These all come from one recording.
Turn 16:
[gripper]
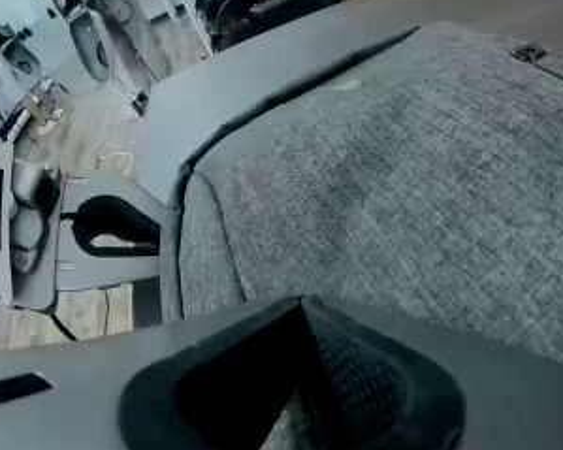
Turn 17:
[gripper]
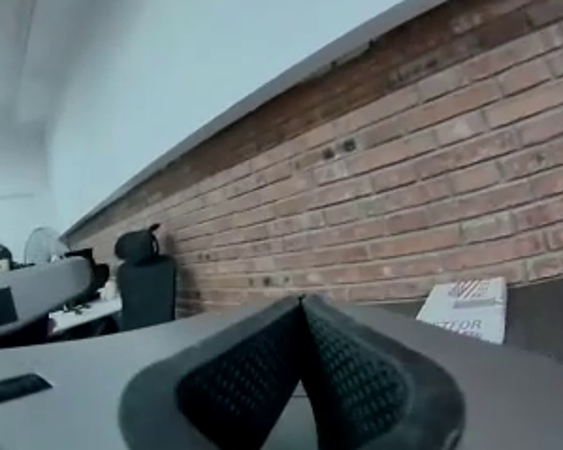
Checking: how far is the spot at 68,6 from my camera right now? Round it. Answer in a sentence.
Looking through the camera, the spot at 68,6 is about 163 centimetres away.
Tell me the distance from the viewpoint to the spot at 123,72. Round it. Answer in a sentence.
From the viewpoint of this photo, the spot at 123,72 is 128 centimetres away.
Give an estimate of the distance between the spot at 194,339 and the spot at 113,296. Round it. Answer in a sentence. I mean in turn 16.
As the crow flies, the spot at 194,339 to the spot at 113,296 is 135 centimetres.
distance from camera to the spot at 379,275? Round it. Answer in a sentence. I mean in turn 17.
The camera is separated from the spot at 379,275 by 76 centimetres.
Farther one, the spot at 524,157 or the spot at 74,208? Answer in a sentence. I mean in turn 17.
Out of the spot at 524,157 and the spot at 74,208, the one further from the camera is the spot at 74,208.
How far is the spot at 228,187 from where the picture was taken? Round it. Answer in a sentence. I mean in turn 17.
The estimated depth of the spot at 228,187 from the camera is 108 centimetres.
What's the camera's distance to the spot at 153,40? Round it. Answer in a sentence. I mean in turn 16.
The z-distance from the camera to the spot at 153,40 is 180 centimetres.
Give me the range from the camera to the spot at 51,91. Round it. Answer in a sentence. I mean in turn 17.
In camera coordinates, the spot at 51,91 has a depth of 272 centimetres.
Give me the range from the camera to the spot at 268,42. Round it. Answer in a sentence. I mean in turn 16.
Measured from the camera, the spot at 268,42 is 42 centimetres away.
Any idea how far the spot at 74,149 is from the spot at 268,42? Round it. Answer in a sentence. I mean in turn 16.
The spot at 74,149 and the spot at 268,42 are 246 centimetres apart.
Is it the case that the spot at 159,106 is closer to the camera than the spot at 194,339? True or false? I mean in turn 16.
False.
